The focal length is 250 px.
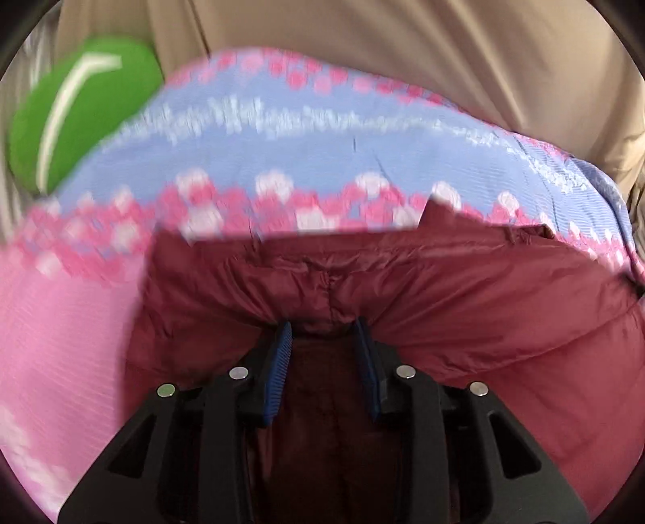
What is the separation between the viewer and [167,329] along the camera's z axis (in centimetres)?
11.0

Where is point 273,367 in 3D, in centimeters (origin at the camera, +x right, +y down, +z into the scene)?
(-1.7, 3.6, 8.0)

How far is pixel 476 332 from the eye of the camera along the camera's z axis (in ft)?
0.363

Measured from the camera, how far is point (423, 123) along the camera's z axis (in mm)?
280

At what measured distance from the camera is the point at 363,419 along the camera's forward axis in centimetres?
8.6

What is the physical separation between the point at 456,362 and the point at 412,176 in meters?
0.202

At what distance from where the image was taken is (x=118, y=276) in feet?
0.461

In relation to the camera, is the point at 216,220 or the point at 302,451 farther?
the point at 216,220

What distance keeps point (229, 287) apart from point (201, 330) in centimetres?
2.7

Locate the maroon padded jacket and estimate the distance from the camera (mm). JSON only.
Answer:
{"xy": [464, 306], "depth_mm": 119}

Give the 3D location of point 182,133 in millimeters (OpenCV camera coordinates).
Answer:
(-175, -162, 238)

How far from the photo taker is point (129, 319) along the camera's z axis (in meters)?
0.124

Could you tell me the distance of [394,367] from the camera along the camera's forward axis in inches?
3.09

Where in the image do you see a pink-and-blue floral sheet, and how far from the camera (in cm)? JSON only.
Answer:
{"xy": [282, 153], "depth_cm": 23.6}

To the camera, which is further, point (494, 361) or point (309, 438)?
point (494, 361)

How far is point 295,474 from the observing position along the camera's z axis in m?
0.069

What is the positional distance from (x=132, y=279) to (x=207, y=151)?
0.154 metres

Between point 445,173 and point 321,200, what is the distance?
162 millimetres

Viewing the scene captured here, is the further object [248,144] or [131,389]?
[248,144]
